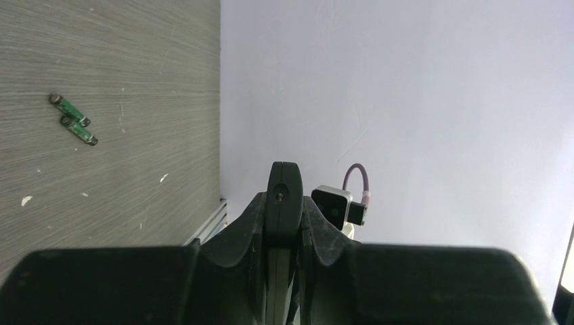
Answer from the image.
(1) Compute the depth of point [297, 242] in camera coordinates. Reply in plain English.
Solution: Close to 0.10 m.
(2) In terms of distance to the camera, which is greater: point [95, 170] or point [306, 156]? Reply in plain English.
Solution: The farther one is point [306, 156].
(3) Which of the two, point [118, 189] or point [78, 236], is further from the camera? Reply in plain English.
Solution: Point [118, 189].
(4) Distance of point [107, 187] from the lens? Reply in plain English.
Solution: Point [107, 187] sits about 0.35 m away.
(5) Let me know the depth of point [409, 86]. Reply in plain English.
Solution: Somewhere near 0.72 m.
